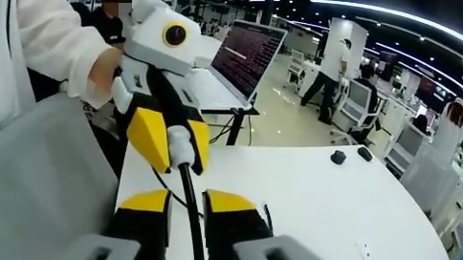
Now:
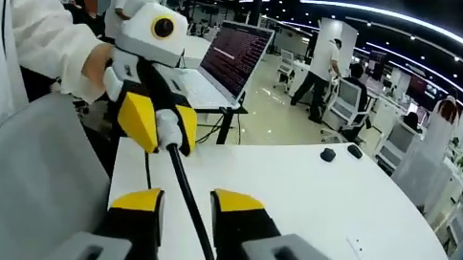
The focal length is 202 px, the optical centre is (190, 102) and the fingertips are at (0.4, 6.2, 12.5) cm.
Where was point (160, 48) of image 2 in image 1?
[171, 56]
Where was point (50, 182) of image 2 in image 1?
[56, 182]
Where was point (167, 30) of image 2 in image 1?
[179, 37]
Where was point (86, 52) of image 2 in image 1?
[93, 56]
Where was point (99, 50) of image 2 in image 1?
[107, 55]
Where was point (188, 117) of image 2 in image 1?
[201, 132]
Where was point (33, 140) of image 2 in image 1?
[40, 140]
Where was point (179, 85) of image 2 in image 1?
[190, 96]
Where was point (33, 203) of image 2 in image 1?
[38, 203]
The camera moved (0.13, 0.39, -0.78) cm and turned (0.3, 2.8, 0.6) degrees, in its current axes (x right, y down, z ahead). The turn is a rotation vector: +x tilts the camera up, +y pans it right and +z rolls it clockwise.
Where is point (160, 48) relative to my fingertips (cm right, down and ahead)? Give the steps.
In image 1: (171, 56)
Lens distortion: small
With the camera's turn undone = (171, 56) rotated by (-0.3, -2.8, -0.6) degrees = (161, 57)
Shift in y = 57 - 48 = 9 px, too small to triangulate
Depth ≈ 21.9 cm
Right of the camera ≈ -3.4 cm
Down from the camera ≈ -6.1 cm
From the fingertips = (right, down, depth) - fingertips = (-3.4, -6.1, 21.9) - (0.4, 6.2, 12.5) = (-3.8, -12.3, 9.4) cm
Between the fingers? no
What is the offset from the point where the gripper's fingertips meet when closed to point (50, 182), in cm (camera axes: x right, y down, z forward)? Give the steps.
In image 1: (56, 182)
Lens distortion: too large to triangulate
Depth ≈ 24.3 cm
Right of the camera ≈ -22.1 cm
Down from the camera ≈ 12.6 cm
From the fingertips = (right, down, depth) - fingertips = (-22.1, 12.6, 24.3) - (0.4, 6.2, 12.5) = (-22.5, 6.4, 11.8) cm
Between the fingers? no
